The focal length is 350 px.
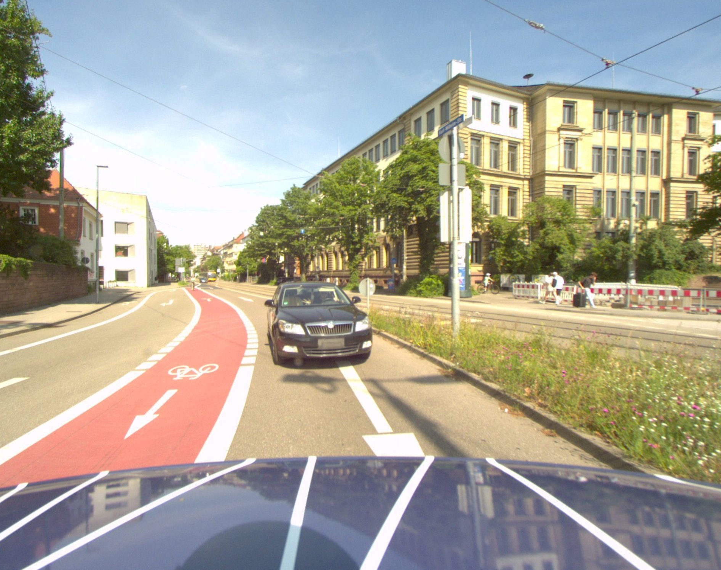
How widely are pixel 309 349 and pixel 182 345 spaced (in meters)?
4.93

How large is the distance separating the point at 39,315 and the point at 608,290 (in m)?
27.5

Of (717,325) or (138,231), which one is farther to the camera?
(138,231)

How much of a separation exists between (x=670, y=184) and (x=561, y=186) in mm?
13247

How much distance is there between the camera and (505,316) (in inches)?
590

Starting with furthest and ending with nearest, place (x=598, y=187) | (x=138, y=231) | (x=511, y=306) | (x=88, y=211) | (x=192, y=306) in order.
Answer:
(x=138, y=231) → (x=598, y=187) → (x=88, y=211) → (x=511, y=306) → (x=192, y=306)

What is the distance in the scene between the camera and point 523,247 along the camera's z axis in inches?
1260

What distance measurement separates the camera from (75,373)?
18.9ft

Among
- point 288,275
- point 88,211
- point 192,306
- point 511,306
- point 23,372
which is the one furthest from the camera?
point 288,275

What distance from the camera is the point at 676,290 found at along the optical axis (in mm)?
20259

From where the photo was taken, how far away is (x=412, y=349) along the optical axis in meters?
7.41

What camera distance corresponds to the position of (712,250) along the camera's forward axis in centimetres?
3853

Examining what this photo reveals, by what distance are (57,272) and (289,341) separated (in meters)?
21.9

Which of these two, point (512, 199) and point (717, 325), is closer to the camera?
point (717, 325)

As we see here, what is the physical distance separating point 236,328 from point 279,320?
5.78m

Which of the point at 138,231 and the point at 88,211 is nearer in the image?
the point at 88,211

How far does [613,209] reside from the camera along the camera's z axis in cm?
3969

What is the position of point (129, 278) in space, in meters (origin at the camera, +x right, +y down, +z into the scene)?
(-34.03, -0.91, 46.49)

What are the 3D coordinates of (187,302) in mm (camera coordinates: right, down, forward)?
(-11453, 1180, 21408)

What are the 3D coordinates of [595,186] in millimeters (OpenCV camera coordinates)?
(22757, -9716, 37995)

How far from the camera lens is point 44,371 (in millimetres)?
5876

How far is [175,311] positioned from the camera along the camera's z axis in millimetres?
16646

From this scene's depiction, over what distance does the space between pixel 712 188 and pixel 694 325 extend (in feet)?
60.6
